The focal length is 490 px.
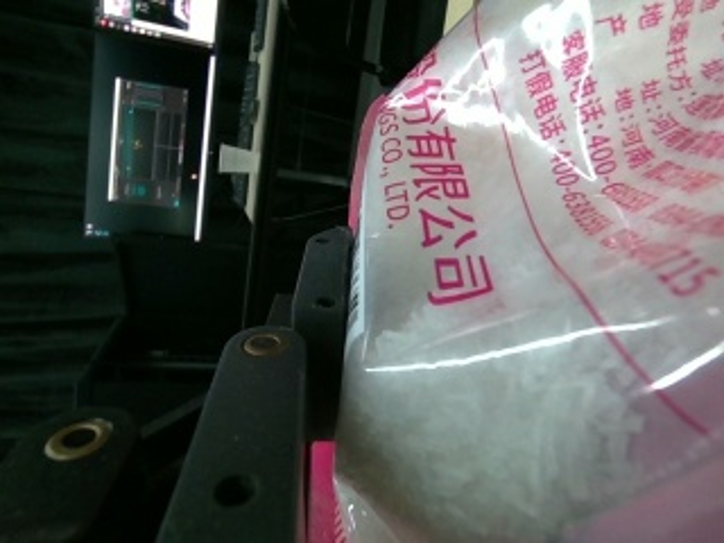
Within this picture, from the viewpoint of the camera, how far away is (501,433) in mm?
74

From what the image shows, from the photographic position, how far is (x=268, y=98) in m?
1.183

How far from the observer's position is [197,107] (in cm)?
161.5

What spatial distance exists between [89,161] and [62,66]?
464mm

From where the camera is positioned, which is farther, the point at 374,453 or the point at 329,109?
the point at 329,109

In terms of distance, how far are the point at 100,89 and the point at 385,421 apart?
5.828ft

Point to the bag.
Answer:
(596, 281)

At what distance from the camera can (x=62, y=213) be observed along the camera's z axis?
185.6 cm

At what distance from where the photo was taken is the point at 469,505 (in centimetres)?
7.3

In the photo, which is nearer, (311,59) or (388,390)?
(388,390)

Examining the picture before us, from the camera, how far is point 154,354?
5.936ft

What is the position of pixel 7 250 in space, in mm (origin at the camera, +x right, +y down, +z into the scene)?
(-1318, -80, 1841)

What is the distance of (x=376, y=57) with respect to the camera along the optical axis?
127.6 cm

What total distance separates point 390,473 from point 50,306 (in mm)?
2196

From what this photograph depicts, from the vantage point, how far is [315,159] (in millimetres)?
1885

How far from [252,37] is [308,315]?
1.767 metres

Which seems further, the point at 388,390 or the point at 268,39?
the point at 268,39

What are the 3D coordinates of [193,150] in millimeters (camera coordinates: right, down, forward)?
(-558, -401, 1637)
